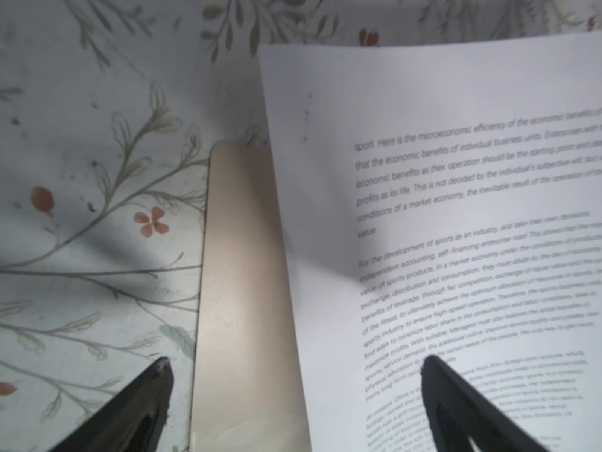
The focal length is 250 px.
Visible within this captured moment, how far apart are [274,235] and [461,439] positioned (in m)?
0.099

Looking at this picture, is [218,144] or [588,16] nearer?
[218,144]

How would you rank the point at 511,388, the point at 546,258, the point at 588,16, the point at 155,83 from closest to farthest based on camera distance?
the point at 155,83
the point at 546,258
the point at 511,388
the point at 588,16

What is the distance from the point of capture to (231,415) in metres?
0.153

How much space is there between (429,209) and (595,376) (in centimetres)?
15.2

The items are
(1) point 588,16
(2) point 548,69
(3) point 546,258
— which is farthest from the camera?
(1) point 588,16

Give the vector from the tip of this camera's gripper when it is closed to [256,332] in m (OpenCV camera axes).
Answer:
(-0.023, 0.006, 0.049)

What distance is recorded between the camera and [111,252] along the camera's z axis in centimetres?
9.8

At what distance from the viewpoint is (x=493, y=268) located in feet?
0.433

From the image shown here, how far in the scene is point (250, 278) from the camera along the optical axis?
5.17 inches

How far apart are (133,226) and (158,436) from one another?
7.0cm

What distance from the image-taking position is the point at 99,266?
97mm

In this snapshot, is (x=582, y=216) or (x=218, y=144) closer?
(x=218, y=144)

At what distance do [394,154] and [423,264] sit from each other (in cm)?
5.3

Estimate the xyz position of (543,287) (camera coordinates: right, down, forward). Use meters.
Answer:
(0.129, 0.031, 0.138)

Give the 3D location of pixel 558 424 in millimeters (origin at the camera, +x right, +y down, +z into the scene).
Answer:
(163, 118, 163)

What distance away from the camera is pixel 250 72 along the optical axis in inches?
4.03

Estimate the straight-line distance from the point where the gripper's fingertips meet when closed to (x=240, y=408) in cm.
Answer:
8.8

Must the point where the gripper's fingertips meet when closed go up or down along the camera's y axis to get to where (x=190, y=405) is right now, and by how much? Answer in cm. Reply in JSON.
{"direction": "down", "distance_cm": 4.1}

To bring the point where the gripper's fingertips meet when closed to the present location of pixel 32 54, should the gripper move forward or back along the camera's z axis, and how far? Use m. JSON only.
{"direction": "back", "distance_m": 0.021}

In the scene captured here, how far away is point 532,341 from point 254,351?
6.28 inches

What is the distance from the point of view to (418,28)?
0.130 metres

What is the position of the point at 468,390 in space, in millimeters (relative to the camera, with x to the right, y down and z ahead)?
(49, 45, 76)

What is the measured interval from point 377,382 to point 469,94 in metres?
0.143

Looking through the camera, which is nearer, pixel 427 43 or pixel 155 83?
pixel 155 83

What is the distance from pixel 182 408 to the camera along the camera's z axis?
13.5 centimetres

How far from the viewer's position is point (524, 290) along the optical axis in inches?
5.41
